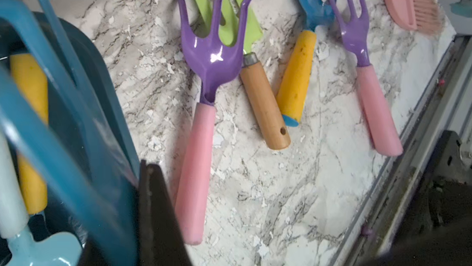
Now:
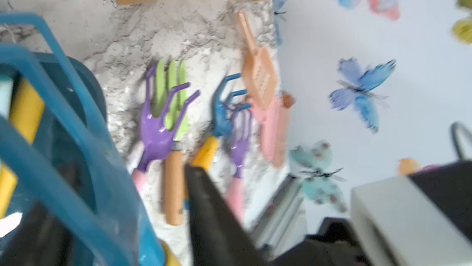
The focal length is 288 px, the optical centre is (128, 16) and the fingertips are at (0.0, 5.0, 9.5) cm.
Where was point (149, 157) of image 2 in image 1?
[213, 85]
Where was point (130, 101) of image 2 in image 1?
[167, 31]
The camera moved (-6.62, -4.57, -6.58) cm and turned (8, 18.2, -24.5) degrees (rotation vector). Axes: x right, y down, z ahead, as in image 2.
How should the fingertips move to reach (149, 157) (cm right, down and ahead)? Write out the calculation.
Match in image 1: (213, 85)
Lens distortion: small
Without the rotation = (213, 85) rotated by (-8, -18.2, 24.5) degrees = (78, 137)
Disparity in x = 78 − 149 = -71 px
Pixels from centre = 78 − 128 = -50 px
Depth = (focal length × move right − pixels from centre × move ahead) ÷ disparity = (288 × (-6.62) − (-50) × (-6.58)) ÷ (-71) = (-1906.56 − 329) ÷ (-71) = -2235.56 ÷ (-71) = 31.5 cm
Right of the camera ≈ 2.3 cm
Down from the camera ≈ 14.4 cm
Offset = (right, down, depth) − fingertips = (2.3, 14.4, 31.5) − (0.0, 5.0, 9.5) = (2.3, 9.4, 22.0) cm
Between the fingers? no
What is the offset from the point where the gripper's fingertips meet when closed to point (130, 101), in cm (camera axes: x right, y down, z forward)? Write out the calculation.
Match in image 1: (167, 31)
Lens distortion: small
Without the rotation = (167, 31) rotated by (-8, -18.2, 24.5) degrees = (58, 67)
Disparity in x = 58 − 130 = -72 px
Pixels from centre = 58 − 128 = -70 px
Depth = (focal length × move right − pixels from centre × move ahead) ÷ disparity = (288 × (-6.62) − (-70) × (-6.58)) ÷ (-72) = (-1906.56 − 460.6) ÷ (-72) = -2367.16 ÷ (-72) = 32.9 cm
Right of the camera ≈ 0.2 cm
Down from the camera ≈ 9.0 cm
Offset = (right, down, depth) − fingertips = (0.2, 9.0, 32.9) − (0.0, 5.0, 9.5) = (0.2, 4.0, 23.4) cm
Between the fingers? no
